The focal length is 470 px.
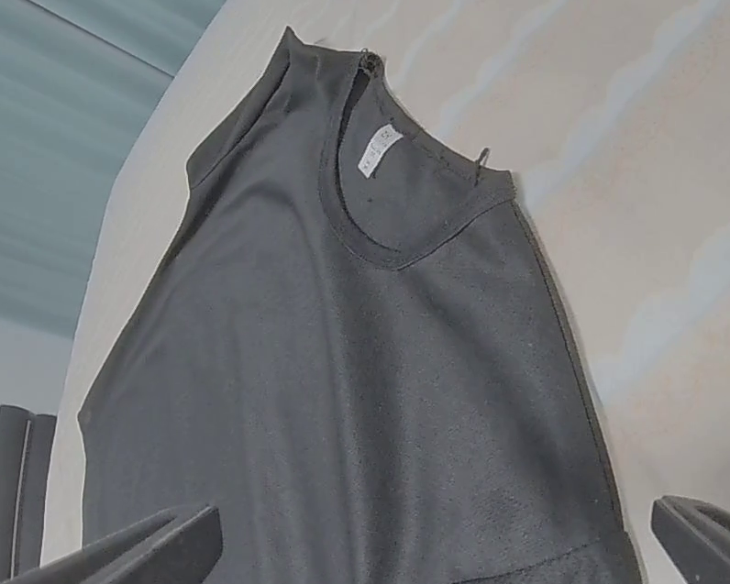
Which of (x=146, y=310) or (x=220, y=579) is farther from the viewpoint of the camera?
(x=146, y=310)

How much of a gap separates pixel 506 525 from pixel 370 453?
0.233 ft

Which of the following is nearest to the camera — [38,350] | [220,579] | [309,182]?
[220,579]

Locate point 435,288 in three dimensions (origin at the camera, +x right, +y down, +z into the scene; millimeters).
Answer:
(30, -1, 199)

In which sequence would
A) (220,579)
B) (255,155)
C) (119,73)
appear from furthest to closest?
(119,73) → (255,155) → (220,579)

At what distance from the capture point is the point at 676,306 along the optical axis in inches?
4.87

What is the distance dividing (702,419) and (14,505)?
8.257 ft

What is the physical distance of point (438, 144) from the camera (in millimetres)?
233

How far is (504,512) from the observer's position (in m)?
0.139

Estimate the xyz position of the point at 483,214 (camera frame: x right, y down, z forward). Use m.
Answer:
(0.049, -0.032, 0.191)

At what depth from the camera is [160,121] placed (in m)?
1.120

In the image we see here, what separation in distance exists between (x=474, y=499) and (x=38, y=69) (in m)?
1.921

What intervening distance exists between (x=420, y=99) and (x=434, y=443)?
0.621 ft

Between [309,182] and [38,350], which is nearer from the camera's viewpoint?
[309,182]

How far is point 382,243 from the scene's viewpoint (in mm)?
240

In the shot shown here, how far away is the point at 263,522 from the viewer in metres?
0.240

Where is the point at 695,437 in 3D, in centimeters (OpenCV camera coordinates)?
(8.9, 4.1, 10.8)

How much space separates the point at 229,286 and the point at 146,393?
184 millimetres

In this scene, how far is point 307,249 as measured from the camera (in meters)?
0.291

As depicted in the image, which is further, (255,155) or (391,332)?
(255,155)

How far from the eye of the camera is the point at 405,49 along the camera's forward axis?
0.954ft

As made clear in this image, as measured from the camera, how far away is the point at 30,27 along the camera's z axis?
1.290 metres

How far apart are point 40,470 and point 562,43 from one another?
2.527m
